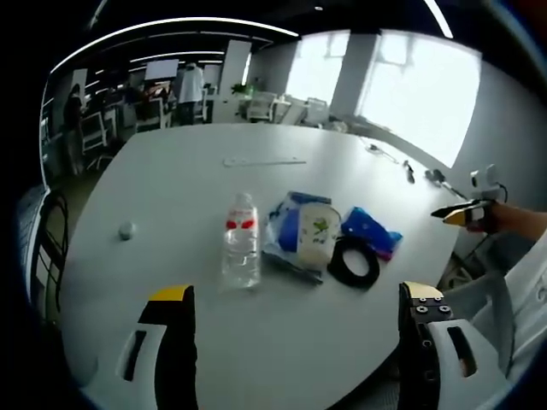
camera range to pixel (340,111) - 271.7 centimeters
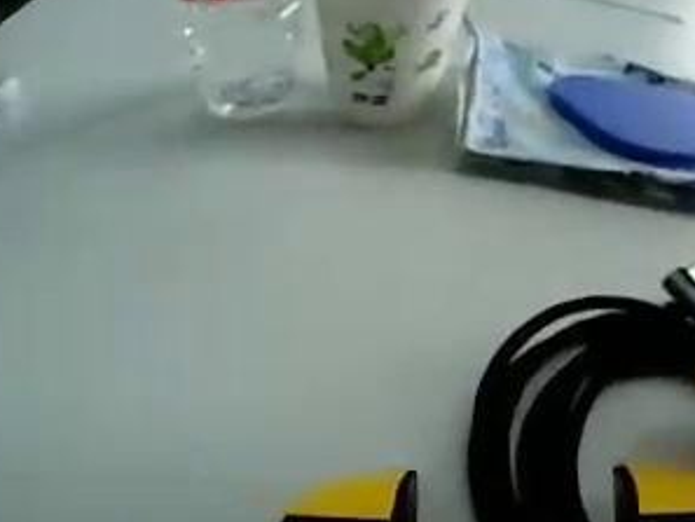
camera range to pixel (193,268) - 18.0 centimeters
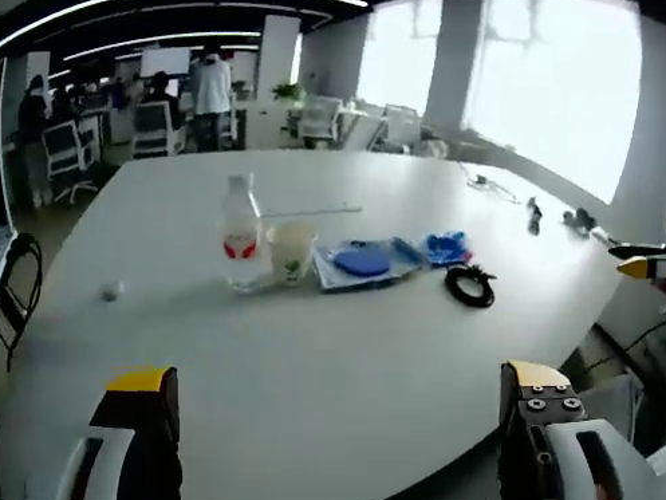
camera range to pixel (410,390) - 30.3 centimeters
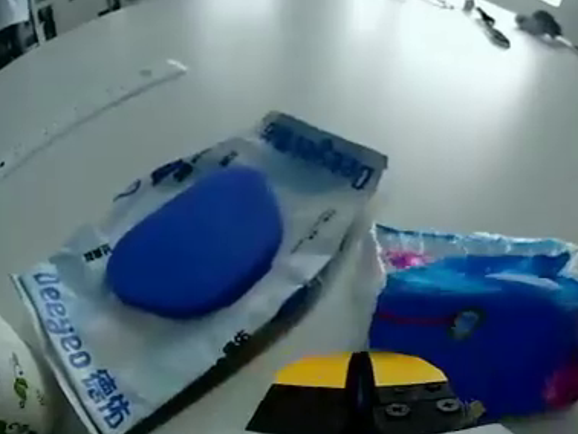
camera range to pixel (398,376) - 8.2 centimeters
